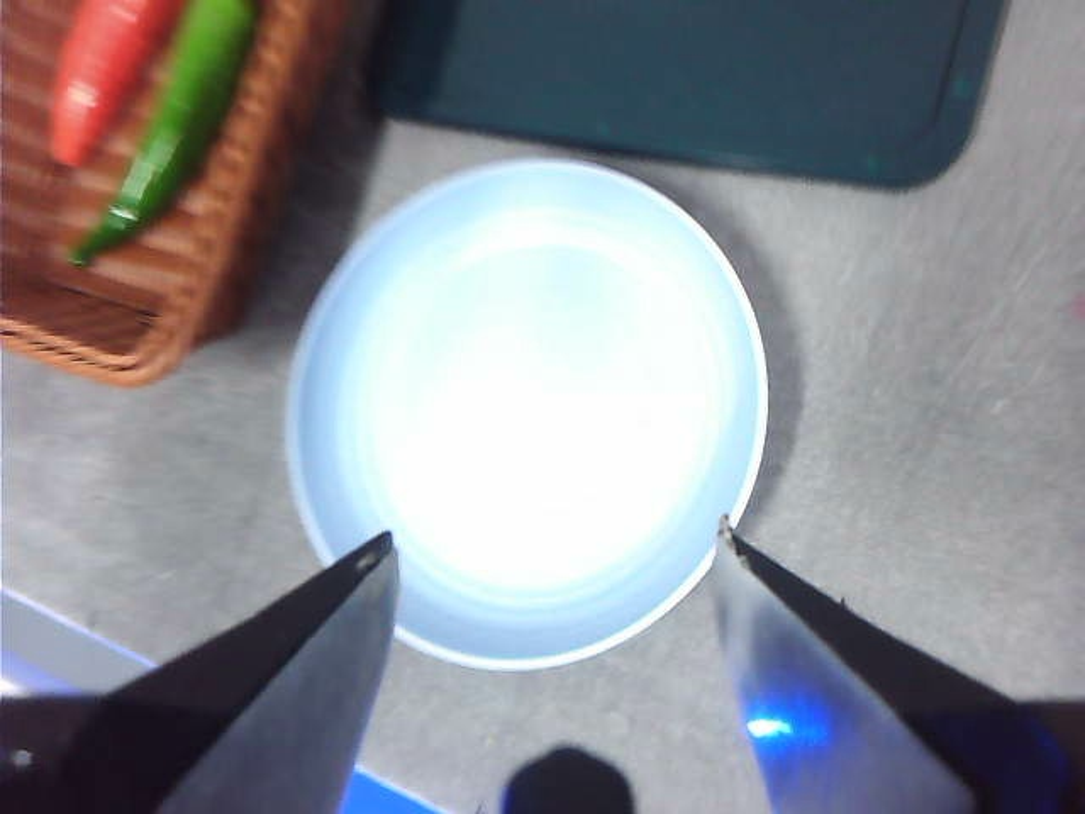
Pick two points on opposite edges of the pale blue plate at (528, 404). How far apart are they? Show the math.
True size ≈ 19.6 cm
Opposite edges: (361, 239), (698, 583)
Apparent size = √((698 − 361)² + (583 − 239)²) = 482 px
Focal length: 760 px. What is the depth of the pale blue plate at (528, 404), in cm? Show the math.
Distance = focal length × true size / apparent size = 760 × 19.6 / 482 = 30.9 cm
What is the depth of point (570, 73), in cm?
33.4
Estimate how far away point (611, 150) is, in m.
0.325
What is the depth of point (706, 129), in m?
0.310
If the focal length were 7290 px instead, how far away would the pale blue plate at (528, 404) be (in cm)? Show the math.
Distance = focal length × true size / apparent size = 7290 × 19.6 / 482 = 296.4 cm
